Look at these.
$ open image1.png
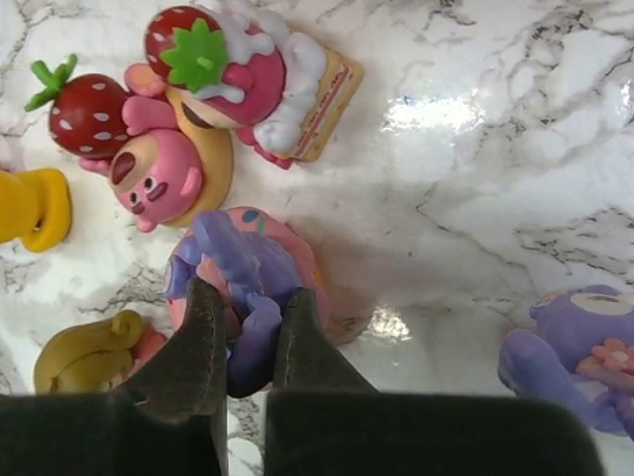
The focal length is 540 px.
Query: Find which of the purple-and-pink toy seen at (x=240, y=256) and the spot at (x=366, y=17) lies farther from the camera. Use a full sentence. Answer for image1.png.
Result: Of the purple-and-pink toy seen at (x=240, y=256) and the spot at (x=366, y=17), the camera is farther from the spot at (x=366, y=17).
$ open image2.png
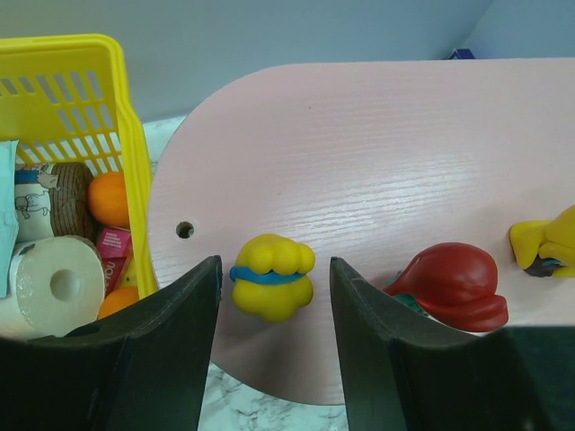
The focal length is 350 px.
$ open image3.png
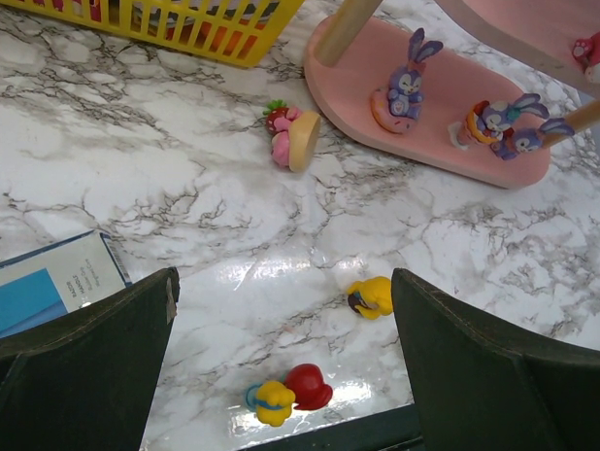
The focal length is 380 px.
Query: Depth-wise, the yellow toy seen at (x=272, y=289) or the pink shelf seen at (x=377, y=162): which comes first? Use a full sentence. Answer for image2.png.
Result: Between the yellow toy seen at (x=272, y=289) and the pink shelf seen at (x=377, y=162), the one closer to the camera is the yellow toy.
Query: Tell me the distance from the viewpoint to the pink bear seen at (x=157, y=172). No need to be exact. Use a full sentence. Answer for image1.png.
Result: The depth at the pink bear seen at (x=157, y=172) is 184 millimeters.
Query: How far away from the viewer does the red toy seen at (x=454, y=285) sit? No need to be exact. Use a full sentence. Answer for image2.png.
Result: Measured from the camera, the red toy seen at (x=454, y=285) is 128 millimeters away.
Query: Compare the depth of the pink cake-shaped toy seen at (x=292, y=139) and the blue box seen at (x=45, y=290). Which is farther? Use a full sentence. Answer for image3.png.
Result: Between the pink cake-shaped toy seen at (x=292, y=139) and the blue box seen at (x=45, y=290), the more distant from the lens is the pink cake-shaped toy.
